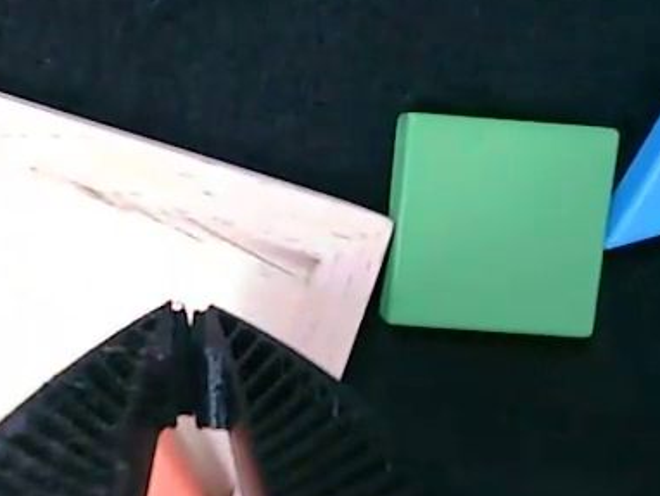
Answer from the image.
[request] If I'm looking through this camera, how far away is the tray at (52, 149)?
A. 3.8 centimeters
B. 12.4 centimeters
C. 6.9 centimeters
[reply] B
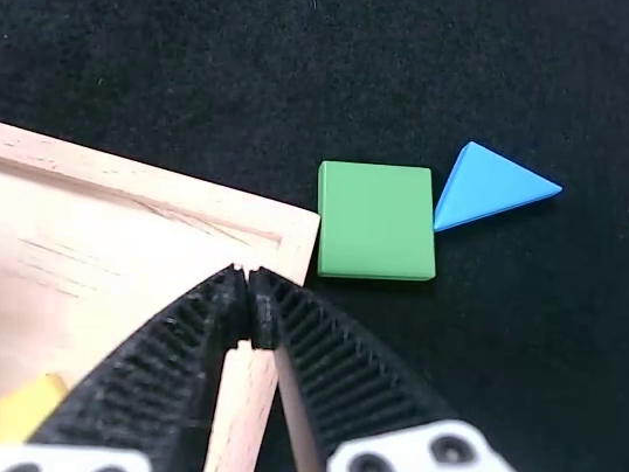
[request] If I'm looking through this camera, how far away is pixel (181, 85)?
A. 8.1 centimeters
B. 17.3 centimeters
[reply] B
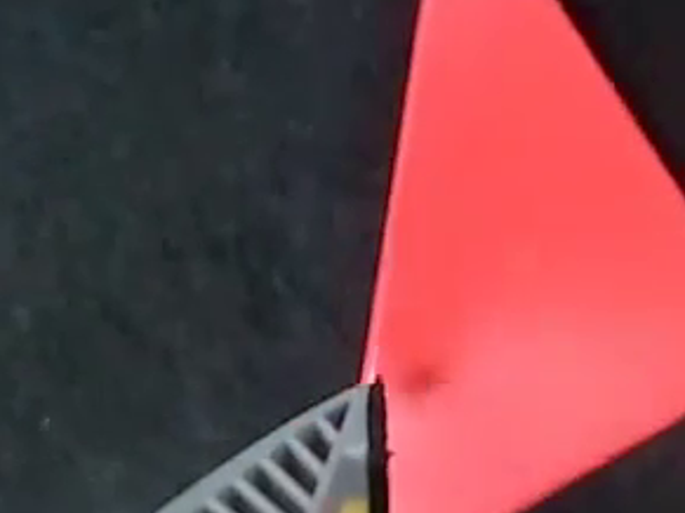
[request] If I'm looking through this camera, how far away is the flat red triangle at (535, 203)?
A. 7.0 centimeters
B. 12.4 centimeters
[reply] B
